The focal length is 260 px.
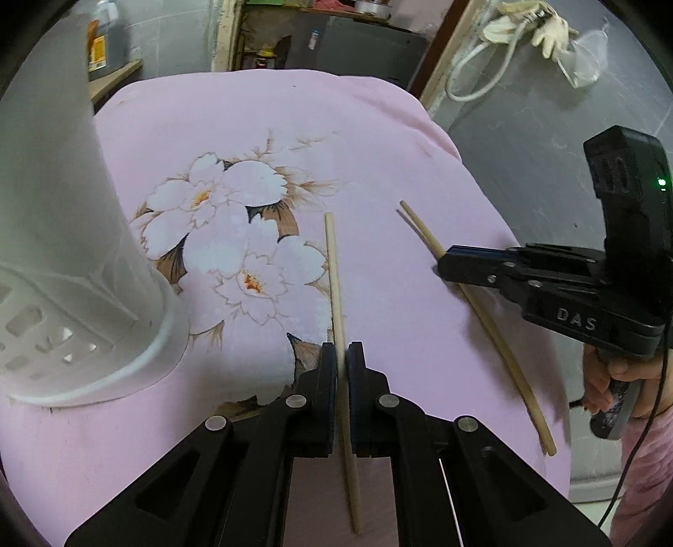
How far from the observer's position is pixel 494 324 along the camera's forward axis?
15.5cm

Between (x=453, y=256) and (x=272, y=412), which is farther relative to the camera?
(x=453, y=256)

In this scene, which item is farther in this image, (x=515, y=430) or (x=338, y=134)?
(x=338, y=134)

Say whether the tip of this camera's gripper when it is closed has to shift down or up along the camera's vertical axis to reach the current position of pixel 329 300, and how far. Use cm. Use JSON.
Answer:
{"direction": "up", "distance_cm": 2.6}

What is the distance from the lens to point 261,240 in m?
0.14

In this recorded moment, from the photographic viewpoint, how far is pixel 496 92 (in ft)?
1.87

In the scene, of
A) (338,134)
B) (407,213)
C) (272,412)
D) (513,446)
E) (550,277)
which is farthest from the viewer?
(338,134)

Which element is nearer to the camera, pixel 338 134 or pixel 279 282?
pixel 279 282

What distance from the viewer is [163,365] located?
0.09 meters

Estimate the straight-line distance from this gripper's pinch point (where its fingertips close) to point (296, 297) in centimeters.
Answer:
3.5

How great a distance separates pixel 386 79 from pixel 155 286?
131.7cm

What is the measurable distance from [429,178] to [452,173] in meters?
0.04

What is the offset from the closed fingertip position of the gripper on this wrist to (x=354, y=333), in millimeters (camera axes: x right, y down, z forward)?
(9, -9, 4)

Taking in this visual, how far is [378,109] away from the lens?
27.4 cm

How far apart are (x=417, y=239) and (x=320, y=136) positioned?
0.445ft

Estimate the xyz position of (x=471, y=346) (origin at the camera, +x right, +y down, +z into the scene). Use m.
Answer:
(0.084, 0.040, 0.143)

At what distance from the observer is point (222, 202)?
14.9 centimetres

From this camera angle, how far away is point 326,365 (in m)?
0.10

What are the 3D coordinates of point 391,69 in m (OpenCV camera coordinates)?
(0.251, -0.997, 0.876)

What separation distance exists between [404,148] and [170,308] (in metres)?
0.26

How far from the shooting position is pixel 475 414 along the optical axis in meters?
0.12

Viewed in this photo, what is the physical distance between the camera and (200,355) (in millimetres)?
105

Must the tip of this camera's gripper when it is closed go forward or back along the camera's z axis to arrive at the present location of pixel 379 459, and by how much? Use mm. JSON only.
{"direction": "back", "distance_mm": 27}

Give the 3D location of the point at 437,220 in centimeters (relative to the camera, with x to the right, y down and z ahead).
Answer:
(8.1, -5.1, 19.5)

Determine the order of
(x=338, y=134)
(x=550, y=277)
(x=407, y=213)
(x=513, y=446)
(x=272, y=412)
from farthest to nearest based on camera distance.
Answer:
(x=338, y=134)
(x=407, y=213)
(x=513, y=446)
(x=550, y=277)
(x=272, y=412)

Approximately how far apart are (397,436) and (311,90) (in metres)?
0.36

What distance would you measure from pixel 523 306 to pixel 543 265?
6.2 centimetres
